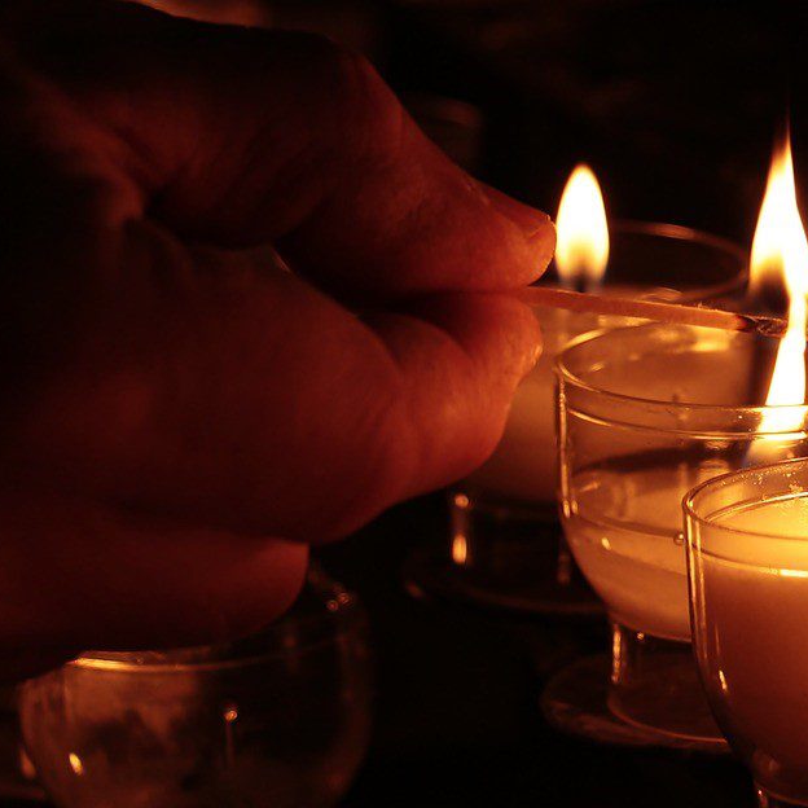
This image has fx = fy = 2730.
> Estimate the true distance between the glass candle holder located at <664, 453> and the match stick located at <694, 314>.
a: 3.5 centimeters b: 7.5 centimeters
a
> Compute the depth of the glass candle holder located at <664, 453> in camera coordinates.
a: 41.4 centimeters b: 86.2 centimeters
a
